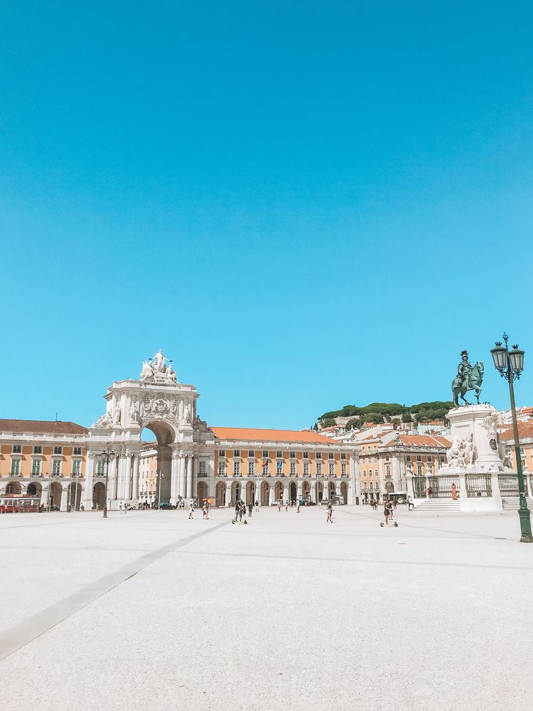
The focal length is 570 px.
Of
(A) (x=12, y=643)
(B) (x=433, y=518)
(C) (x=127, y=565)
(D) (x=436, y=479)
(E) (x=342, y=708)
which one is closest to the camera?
(E) (x=342, y=708)

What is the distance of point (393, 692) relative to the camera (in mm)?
5444

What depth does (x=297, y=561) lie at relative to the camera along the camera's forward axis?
15.2 metres

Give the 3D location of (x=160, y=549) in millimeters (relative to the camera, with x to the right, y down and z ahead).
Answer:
(-3477, 6383, 18781)

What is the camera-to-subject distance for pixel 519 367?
819 inches

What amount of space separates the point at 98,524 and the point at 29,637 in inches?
1278

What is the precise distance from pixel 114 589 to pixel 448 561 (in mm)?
8376

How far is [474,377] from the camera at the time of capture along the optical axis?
148ft

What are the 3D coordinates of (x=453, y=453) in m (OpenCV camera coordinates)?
(14.21, 7.40, 43.45)

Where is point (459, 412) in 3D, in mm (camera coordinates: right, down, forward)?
(14651, 4326, 43556)

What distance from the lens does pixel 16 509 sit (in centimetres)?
6227

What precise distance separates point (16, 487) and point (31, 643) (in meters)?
80.6

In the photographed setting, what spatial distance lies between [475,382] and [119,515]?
37.1 metres

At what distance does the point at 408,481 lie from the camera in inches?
1883

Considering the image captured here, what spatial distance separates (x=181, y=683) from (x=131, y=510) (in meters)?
73.5

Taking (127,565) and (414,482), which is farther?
(414,482)

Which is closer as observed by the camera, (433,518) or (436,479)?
(433,518)

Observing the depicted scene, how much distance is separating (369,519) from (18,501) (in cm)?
4147

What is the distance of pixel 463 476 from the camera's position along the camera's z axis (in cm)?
4036

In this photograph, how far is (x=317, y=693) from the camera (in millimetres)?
5447

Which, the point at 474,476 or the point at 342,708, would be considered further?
the point at 474,476

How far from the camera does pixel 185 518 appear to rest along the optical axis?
47600 mm

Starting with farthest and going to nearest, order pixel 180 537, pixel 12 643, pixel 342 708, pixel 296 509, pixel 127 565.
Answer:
pixel 296 509, pixel 180 537, pixel 127 565, pixel 12 643, pixel 342 708
